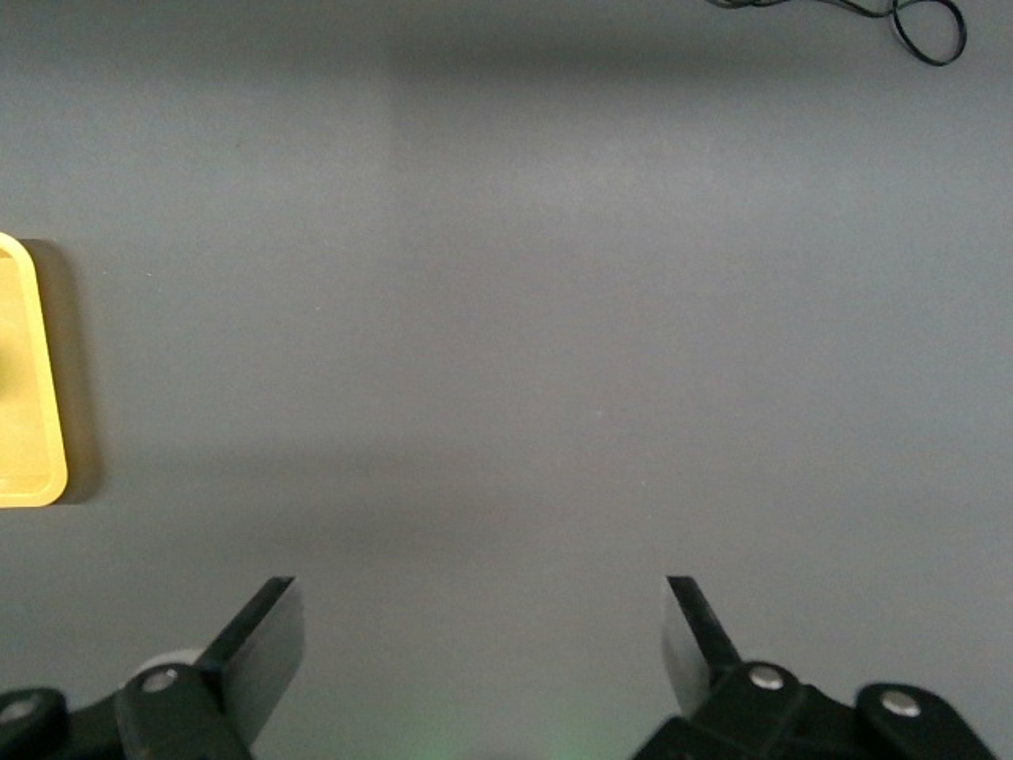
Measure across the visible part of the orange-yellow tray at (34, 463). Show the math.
True size ≈ 23.3 cm
Opposite edges: (33, 268), (33, 505)
Size in pixels = 505 − 268 = 237 px
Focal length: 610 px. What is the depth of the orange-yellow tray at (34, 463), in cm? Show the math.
Depth = focal length × true size / size in pixels = 610 × 23.3 / 237 = 60.0 cm
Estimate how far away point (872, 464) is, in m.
0.618
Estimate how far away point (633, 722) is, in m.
0.672
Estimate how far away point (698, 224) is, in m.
0.574
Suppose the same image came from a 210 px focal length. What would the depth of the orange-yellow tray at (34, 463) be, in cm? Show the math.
Depth = focal length × true size / size in pixels = 210 × 23.3 / 237 = 20.6 cm
